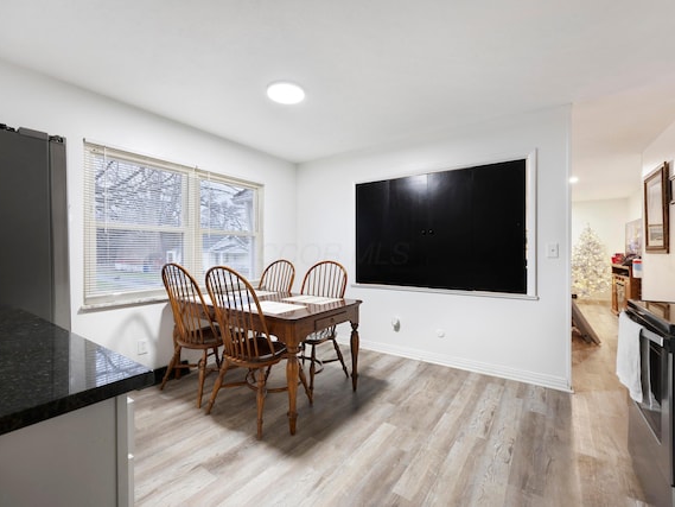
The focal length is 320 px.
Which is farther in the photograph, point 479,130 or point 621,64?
point 479,130

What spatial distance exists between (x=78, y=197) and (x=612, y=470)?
3660 mm

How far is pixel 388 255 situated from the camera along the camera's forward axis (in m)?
3.54

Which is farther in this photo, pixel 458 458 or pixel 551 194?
pixel 551 194

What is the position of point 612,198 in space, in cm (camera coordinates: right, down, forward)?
(570, -113, 674)

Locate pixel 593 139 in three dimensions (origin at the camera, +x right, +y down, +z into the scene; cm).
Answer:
(269, -119, 341)

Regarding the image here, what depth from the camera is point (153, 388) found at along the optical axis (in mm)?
2570

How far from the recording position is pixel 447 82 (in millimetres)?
2261

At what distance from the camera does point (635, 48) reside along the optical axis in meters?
1.86

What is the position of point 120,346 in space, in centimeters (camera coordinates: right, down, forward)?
(-171, 73, 251)

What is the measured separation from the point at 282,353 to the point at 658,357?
1850mm

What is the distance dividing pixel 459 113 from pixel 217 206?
96.7 inches

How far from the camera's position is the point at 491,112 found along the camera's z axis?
2745mm

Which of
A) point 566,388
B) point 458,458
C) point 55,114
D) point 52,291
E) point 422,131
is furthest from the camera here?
point 422,131

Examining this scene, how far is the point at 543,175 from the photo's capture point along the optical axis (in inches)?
106

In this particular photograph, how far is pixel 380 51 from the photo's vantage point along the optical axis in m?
1.89

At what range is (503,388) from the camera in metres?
2.63

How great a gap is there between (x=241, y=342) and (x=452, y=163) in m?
2.49

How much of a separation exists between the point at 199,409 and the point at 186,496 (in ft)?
2.71

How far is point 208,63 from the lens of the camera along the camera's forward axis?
6.58ft

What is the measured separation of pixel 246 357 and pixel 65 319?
37.2 inches

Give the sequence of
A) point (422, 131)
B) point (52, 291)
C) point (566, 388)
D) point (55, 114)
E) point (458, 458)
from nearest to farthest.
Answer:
point (52, 291) → point (458, 458) → point (55, 114) → point (566, 388) → point (422, 131)

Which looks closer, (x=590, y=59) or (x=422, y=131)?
(x=590, y=59)
